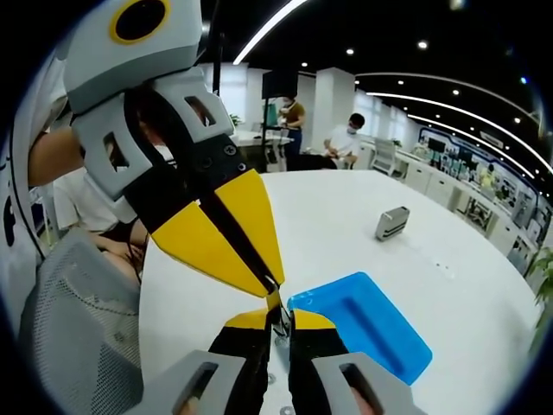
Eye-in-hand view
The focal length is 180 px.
1. Camera distance of the tweezers at pixel (x=276, y=303) in cm?
9 centimetres
2. Camera distance of the spot at pixel (x=226, y=209) in cm?
7 centimetres
3. Camera distance of the spot at pixel (x=412, y=102) in cm?
348 centimetres
4. Camera distance of the spot at pixel (x=387, y=218) in cm?
36 centimetres
5. Camera distance of the spot at pixel (x=283, y=144) in cm?
228 centimetres
6. Camera distance of the spot at pixel (x=391, y=125) in cm?
460 centimetres
